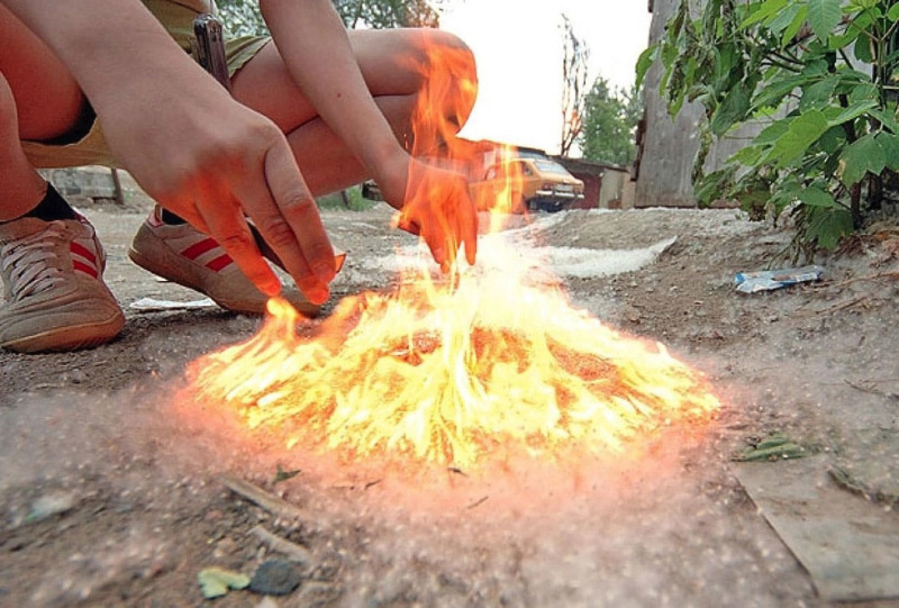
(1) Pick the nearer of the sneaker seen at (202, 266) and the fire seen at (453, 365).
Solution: the fire
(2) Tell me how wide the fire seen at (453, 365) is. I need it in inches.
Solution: 15.0 inches
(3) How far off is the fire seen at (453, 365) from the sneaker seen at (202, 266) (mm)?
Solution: 406 millimetres
